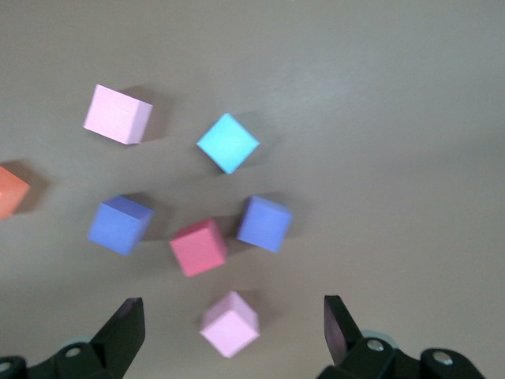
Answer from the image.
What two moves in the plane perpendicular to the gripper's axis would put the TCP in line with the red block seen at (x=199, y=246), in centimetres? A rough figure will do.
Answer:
Move the gripper 7 cm left and 5 cm down.
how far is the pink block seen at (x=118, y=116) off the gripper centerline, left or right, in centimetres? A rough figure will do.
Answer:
Looks like 17 cm left.
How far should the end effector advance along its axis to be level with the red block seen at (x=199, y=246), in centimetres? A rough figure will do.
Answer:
The red block seen at (x=199, y=246): 28 cm.
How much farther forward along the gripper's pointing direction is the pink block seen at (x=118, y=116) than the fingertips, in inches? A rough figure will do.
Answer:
I'd say 10 in.
